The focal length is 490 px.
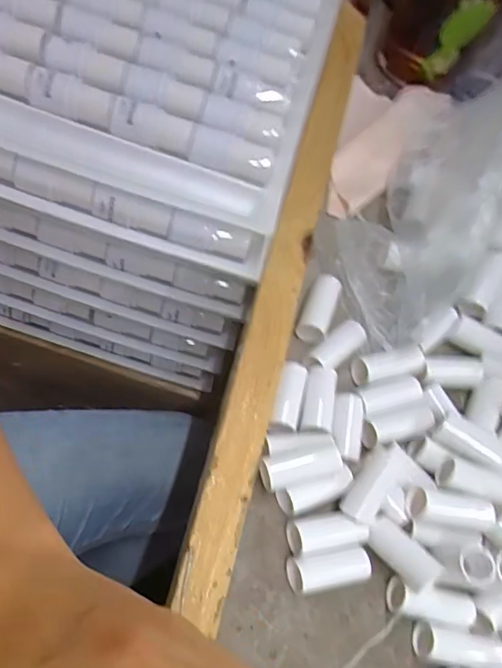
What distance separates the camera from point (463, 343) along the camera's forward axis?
0.402 m

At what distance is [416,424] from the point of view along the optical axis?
35.0 centimetres

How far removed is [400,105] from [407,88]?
25 millimetres

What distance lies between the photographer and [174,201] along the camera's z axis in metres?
0.363

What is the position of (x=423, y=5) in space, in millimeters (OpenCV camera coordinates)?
(138, -270, 526)

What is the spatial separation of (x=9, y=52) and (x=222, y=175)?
6.50 inches

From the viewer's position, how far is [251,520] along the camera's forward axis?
0.297 meters

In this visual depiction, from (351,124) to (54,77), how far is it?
25.1 cm

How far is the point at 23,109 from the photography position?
359mm

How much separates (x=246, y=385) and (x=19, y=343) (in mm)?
348

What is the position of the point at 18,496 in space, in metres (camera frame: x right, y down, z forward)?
(-0.097, 0.068, 0.184)

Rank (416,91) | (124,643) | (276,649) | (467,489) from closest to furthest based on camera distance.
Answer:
(124,643) → (276,649) → (467,489) → (416,91)

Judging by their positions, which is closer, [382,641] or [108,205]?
[382,641]

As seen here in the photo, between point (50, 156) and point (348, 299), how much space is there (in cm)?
23.5

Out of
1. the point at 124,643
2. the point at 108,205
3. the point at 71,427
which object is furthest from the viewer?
the point at 71,427

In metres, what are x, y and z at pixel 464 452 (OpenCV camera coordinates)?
(0.133, 0.081, 0.333)

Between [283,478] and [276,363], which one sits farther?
[276,363]

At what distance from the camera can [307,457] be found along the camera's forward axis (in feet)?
0.984

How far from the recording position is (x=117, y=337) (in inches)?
19.36

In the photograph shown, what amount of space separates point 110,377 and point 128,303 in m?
0.164

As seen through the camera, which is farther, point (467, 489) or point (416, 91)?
point (416, 91)

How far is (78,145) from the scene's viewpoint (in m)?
0.360

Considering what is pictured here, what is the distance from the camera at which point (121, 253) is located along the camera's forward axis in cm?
39.6
